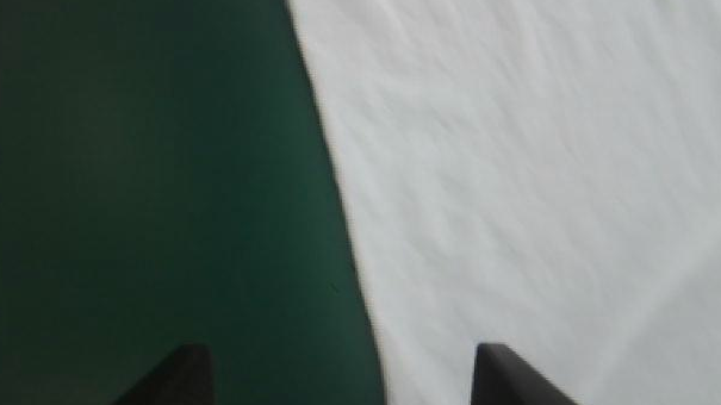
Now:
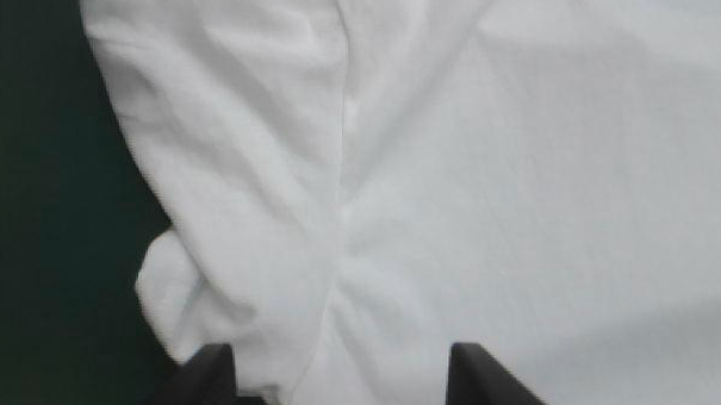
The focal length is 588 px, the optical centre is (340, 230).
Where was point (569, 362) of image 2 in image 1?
[660, 331]
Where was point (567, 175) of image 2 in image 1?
[675, 169]
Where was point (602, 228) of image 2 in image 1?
[705, 217]
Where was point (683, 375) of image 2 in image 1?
out of view
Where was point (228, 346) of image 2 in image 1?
on the gripper
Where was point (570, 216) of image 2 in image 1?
[674, 204]
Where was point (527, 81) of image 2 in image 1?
[643, 85]
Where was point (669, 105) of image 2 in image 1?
out of view
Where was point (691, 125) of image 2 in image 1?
out of view
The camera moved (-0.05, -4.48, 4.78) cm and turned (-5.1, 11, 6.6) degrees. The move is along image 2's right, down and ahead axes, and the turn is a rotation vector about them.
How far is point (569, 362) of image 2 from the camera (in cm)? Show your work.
In image 1: (660, 331)
Lens distortion: small
With the camera's turn undone = (660, 331) rotated by (5.1, -11, -6.6) degrees = (530, 244)
Parallax in y = 244 − 362 = -118 px
Pixels from centre = 244 − 230 = 14 px
Depth = (focal length × move down − pixels from centre × move ahead) / parallax = (588 × (-4.48) − 14 × 4.78) / (-118) = (-2634.24 − 66.92) / (-118) = -2701.16 / (-118) = 22.9 cm
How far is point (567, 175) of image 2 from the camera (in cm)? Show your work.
In image 1: (675, 169)
Lens distortion: small
With the camera's turn undone = (675, 169) rotated by (5.1, -11, -6.6) degrees = (531, 93)
Parallax in y = 93 − 175 = -82 px
Pixels from centre = 93 − 230 = -137 px
Depth = (focal length × move down − pixels from centre × move ahead) / parallax = (588 × (-4.48) − (-137) × 4.78) / (-82) = (-2634.24 − (-654.86)) / (-82) = -1979.38 / (-82) = 24.1 cm
